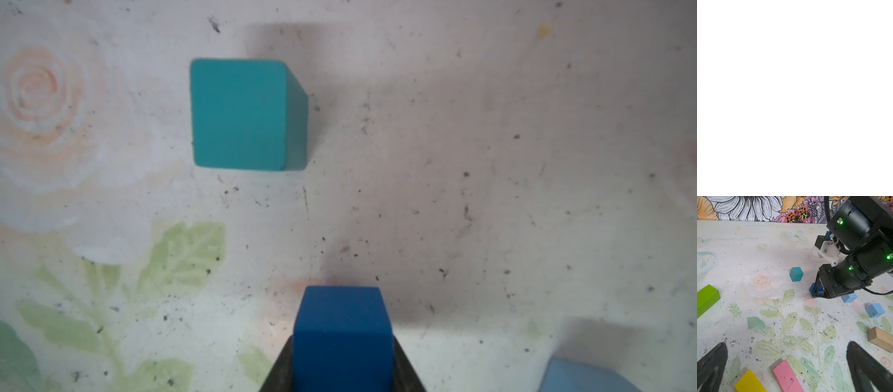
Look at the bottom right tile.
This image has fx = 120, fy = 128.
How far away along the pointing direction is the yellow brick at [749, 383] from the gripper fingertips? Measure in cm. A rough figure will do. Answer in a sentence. In the gripper's forward direction, the gap from the tips to the yellow brick at [749, 383] measures 5 centimeters.
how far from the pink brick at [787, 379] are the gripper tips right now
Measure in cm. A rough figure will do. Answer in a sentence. The pink brick at [787, 379] sits 17 centimeters from the gripper's fingertips.
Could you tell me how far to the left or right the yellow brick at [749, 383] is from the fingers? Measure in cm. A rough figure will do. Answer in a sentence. To be in line with the yellow brick at [749, 383], the fingertips should slide 6 centimeters left.
